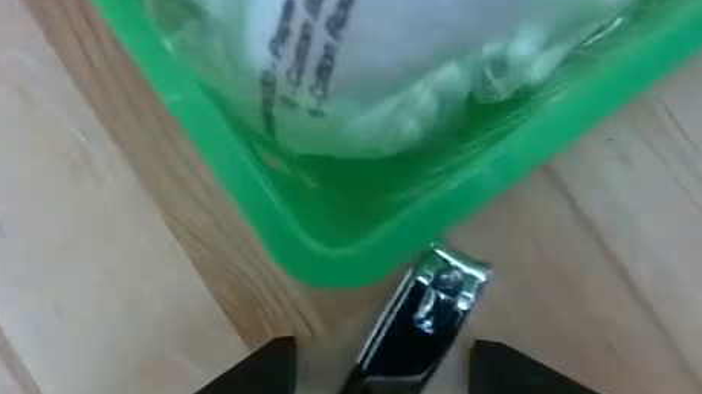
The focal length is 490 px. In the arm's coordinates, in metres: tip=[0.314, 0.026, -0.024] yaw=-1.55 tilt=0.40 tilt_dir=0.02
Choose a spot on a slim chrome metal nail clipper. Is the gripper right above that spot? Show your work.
Slim chrome metal nail clipper: pixel (380, 382)
Going straight down, the gripper lands at: (384, 354)
Gap right in the picture: about -0.001 m
Gap up in the picture: about -0.004 m
Picture right, in the arm's axes = (cos(yaw), sin(yaw)) = (cos(-1.55), sin(-1.55)) = (0.021, -1.000)
Picture up, in the arm's axes = (-sin(yaw), cos(yaw)) = (1.000, 0.021)
Move = gap right * picture right + gap up * picture up = -0.001 * (0.021, -1.000) + (-0.004) * (1.000, 0.021) = (-0.004, 0.001) m
Target = tip + move = (0.314, 0.026) + (-0.004, 0.001) = (0.310, 0.027) m
Length of the move = sqrt((-0.004)^2 + 0.001^2) = 0.004 m
Lined up (within 0.02 m)? 0.004 < 0.02, so yes
